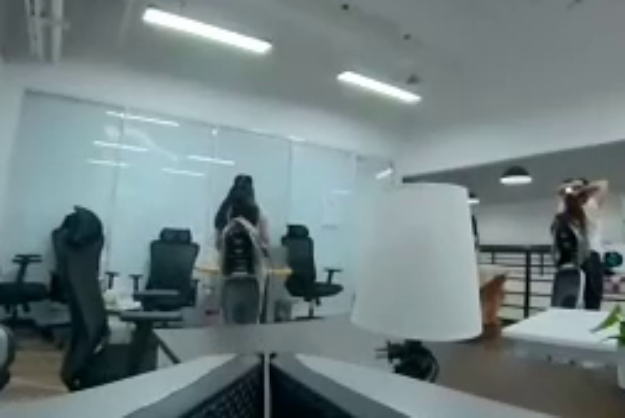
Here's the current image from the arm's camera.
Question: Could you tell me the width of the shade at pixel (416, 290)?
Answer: 134 mm

